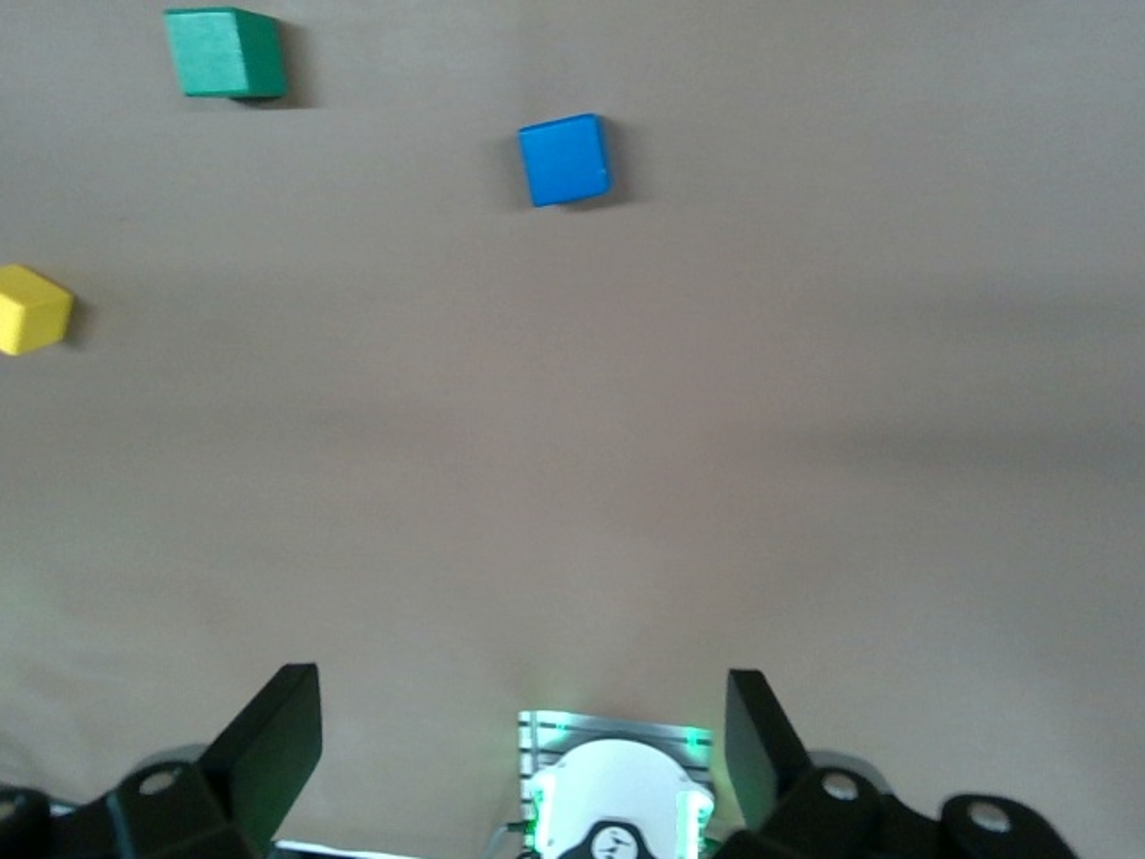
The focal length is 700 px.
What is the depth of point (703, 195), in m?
0.485
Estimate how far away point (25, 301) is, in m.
0.543
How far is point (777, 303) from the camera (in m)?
0.508
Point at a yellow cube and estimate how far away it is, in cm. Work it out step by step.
Position in the image: (33, 305)
Opposite edges: (36, 274), (36, 348)
Apparent span = 348 - 274 = 74 px
True span ≈ 6.3 cm
Distance from the camera = focal length · true span / apparent span = 700 · 6.3 / 74 = 59.6 cm
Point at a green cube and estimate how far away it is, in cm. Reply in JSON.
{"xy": [224, 45], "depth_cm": 44.1}
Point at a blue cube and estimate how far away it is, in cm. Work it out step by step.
Position in the image: (562, 151)
Opposite edges: (524, 168), (605, 152)
Apparent span = √((605 - 524)² + (168 - 152)²) = 83 px
True span ≈ 5.4 cm
Distance from the camera = focal length · true span / apparent span = 700 · 5.4 / 83 = 45.5 cm
